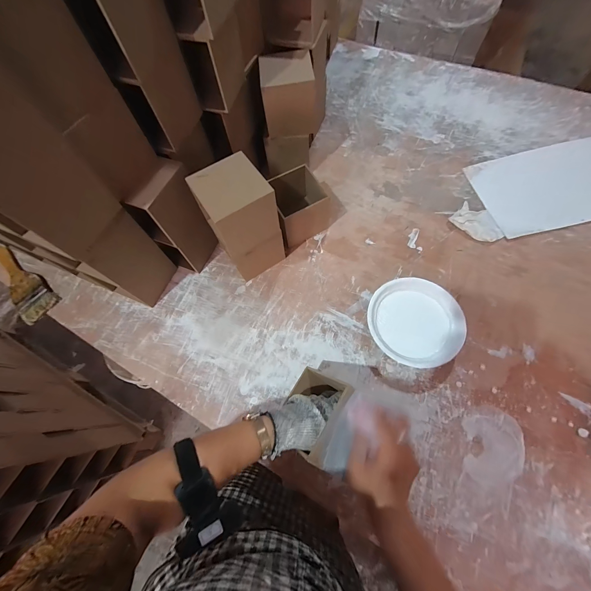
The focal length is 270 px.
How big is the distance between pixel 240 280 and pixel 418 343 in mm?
403

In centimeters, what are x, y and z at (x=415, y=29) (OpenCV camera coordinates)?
(66.2, -146.4, 146.9)

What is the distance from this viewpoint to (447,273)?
59.4cm

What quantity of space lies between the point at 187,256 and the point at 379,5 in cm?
185.5

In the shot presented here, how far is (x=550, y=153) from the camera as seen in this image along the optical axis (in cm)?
70.3

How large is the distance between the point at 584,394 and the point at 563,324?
129mm

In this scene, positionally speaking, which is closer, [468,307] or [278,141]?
[468,307]

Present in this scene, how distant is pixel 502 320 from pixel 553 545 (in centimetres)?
35.7

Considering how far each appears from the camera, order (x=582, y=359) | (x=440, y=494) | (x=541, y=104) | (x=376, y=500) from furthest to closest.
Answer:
(x=541, y=104), (x=582, y=359), (x=440, y=494), (x=376, y=500)

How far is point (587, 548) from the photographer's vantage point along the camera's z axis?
40.1cm

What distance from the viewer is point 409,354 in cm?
52.5

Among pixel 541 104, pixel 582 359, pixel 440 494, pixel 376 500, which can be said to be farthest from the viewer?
pixel 541 104

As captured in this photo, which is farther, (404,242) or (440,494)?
(404,242)

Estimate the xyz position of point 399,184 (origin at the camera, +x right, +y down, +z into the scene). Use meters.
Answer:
(0.271, -0.290, 0.700)

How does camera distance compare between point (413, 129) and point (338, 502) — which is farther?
point (413, 129)

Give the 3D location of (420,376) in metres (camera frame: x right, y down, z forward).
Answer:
(0.240, 0.156, 0.515)

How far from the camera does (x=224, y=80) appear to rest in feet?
1.54

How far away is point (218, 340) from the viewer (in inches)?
22.07

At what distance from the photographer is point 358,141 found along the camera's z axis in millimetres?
766

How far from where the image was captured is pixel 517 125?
2.472 ft

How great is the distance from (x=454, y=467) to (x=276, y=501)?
0.36 m

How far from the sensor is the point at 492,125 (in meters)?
0.75

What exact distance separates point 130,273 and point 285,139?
458 mm
